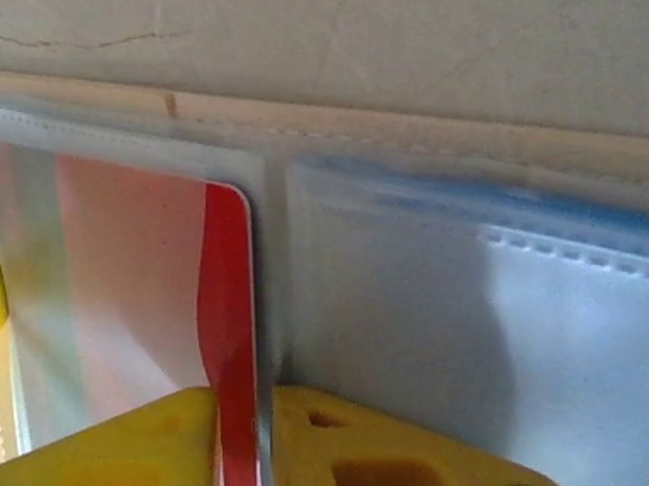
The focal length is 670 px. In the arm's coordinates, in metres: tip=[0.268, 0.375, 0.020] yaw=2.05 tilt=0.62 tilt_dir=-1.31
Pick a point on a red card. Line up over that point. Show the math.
Red card: at (143, 274)
Spot straight below the gripper: (251, 416)
Gap right in the image: about -0.021 m
Gap up in the image: about 0.016 m
Image right, in the arm's axes = (cos(yaw), sin(yaw)) = (cos(2.05), sin(2.05)) = (-0.461, 0.887)
Image up, in the arm's axes = (-sin(yaw), cos(yaw)) = (-0.887, -0.461)
Move = gap right * image right + gap up * image up = -0.021 * (-0.461, 0.887) + 0.016 * (-0.887, -0.461) = (-0.005, -0.026) m
Goal = tip + move = (0.268, 0.375) + (-0.005, -0.026) = (0.263, 0.349) m
Length of the move = sqrt((-0.005)^2 + (-0.026)^2) = 0.026 m
Lined up already (within 0.02 m)? 0.026 >= 0.02, so no
